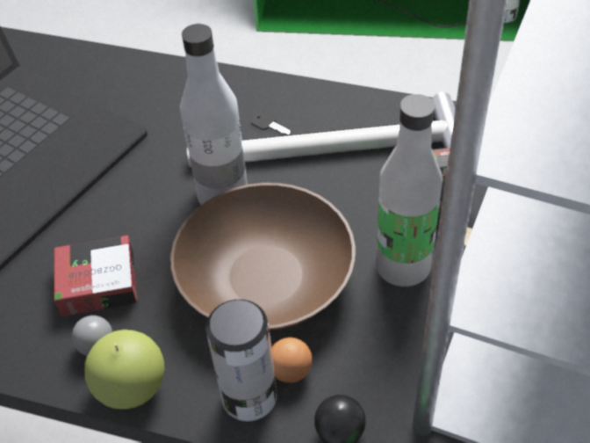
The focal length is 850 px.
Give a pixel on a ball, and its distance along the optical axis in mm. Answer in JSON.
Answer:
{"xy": [291, 359], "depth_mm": 803}

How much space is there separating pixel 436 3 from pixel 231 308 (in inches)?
74.65

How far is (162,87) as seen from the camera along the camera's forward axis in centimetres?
112.4

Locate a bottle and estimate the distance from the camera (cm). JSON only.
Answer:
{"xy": [409, 198], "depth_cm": 79.4}

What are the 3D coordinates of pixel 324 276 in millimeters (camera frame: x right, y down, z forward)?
(31, 58, 900)

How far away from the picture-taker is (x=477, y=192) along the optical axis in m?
0.981

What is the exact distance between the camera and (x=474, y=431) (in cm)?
78.1

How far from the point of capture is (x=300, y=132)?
105.8 cm

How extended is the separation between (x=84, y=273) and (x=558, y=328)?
48.9 cm

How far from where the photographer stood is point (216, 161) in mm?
915

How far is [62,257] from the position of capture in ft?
2.974

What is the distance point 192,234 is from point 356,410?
27.6 cm

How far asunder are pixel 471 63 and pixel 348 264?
44.2 centimetres

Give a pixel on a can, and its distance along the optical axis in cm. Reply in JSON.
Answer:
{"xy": [242, 359], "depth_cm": 71.7}

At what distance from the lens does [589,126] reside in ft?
1.797

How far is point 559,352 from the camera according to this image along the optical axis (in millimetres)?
635

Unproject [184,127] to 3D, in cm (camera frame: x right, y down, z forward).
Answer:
(-11.6, -10.0, 89.8)
